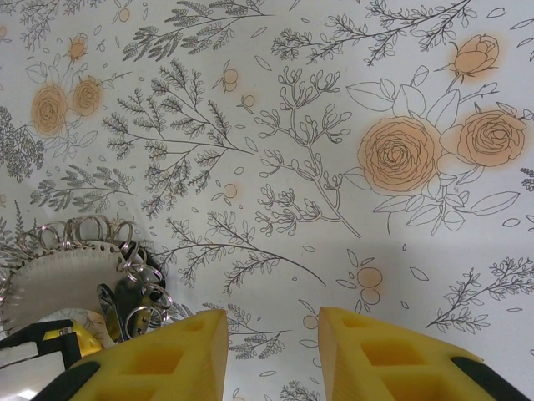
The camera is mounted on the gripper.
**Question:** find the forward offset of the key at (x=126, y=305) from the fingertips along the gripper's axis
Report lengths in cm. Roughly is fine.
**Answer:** 10 cm.

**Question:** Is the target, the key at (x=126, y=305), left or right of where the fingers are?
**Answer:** Left.

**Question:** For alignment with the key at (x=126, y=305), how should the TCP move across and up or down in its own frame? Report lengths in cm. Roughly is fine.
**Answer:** Left by 10 cm / down by 9 cm.

